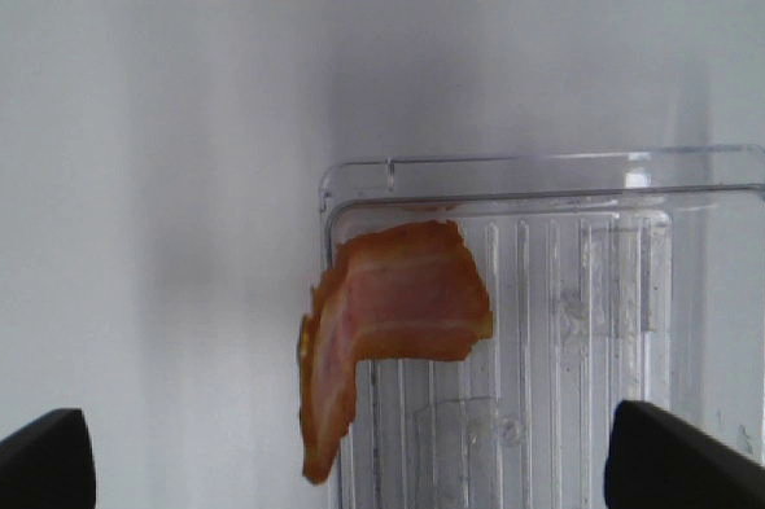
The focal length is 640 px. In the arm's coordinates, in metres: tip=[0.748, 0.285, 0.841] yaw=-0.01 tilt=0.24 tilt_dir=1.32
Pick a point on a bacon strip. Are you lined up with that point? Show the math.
Bacon strip: at (393, 303)
Where the gripper would land: (341, 407)
Error right in the image: about 0.024 m
Error up in the image: about 0.011 m
Image right, in the arm's axes = (cos(yaw), sin(yaw)) = (cos(-0.01), sin(-0.01)) = (1.000, -0.010)
Image up, in the arm's axes = (-sin(yaw), cos(yaw)) = (0.010, 1.000)
Move = error right * image right + error up * image up = 0.024 * (1.000, -0.010) + 0.011 * (0.010, 1.000) = (0.024, 0.011) m
Goal = tip + move = (0.748, 0.285) + (0.024, 0.011) = (0.772, 0.296) m
Length of the move = sqrt(0.024^2 + 0.011^2) = 0.026 m
Lined up (within 0.02 m)? 0.026 >= 0.02, so no
